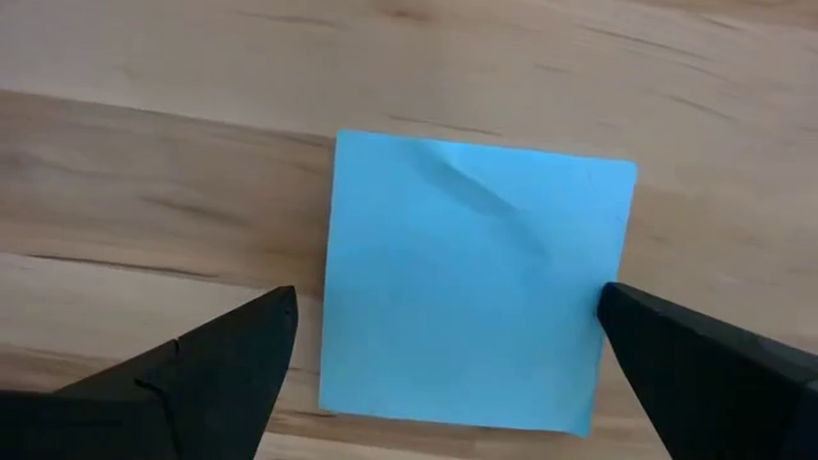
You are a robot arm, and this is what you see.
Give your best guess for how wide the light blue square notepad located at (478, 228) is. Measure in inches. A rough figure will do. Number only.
3
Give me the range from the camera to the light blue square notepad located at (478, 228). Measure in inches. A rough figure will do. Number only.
4
